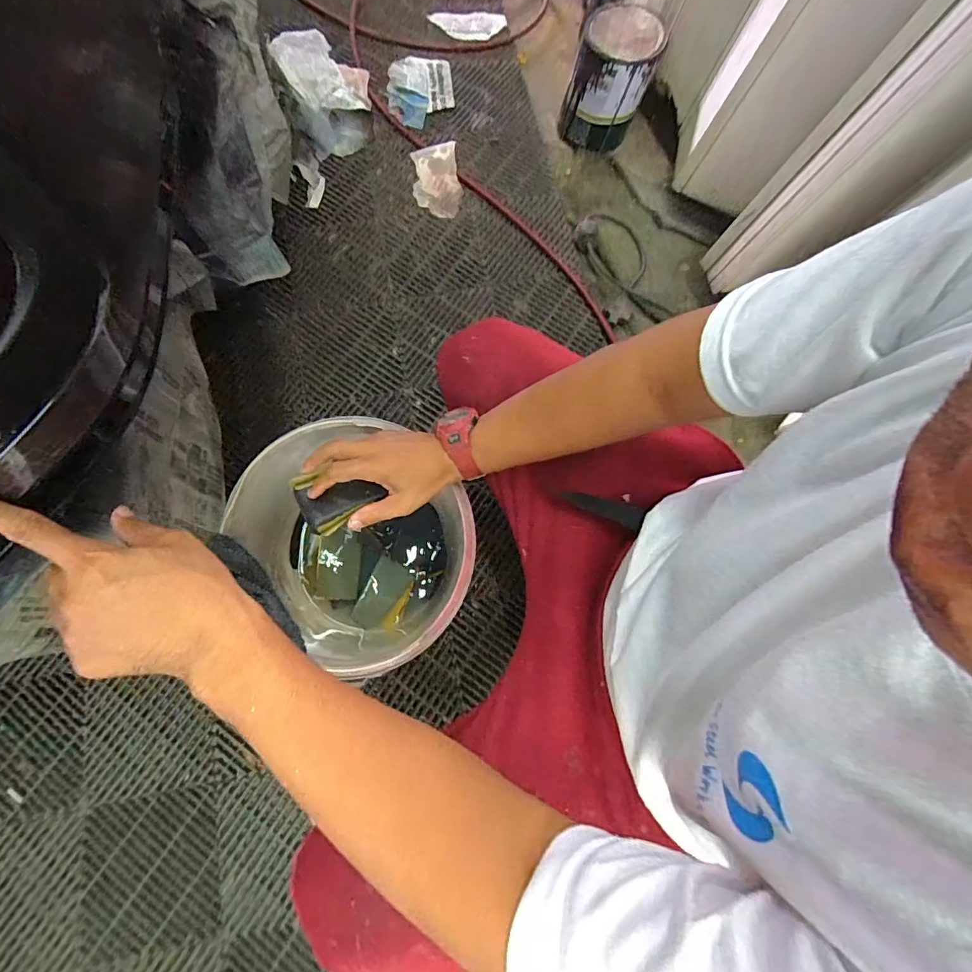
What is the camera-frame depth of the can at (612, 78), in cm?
102.3
